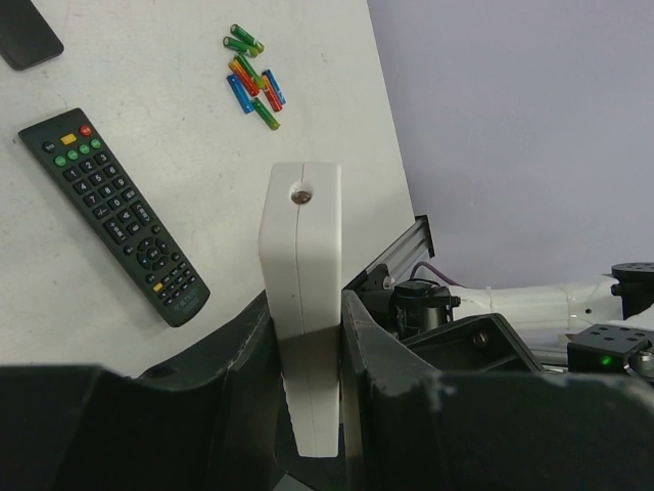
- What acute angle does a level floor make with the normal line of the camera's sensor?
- Approximately 36 degrees.
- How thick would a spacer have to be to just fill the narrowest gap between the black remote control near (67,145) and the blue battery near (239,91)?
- Approximately 16.8 cm.
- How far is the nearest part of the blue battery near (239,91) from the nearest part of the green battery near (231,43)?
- Approximately 2.9 cm.
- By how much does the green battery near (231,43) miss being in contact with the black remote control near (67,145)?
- Approximately 18.8 cm.
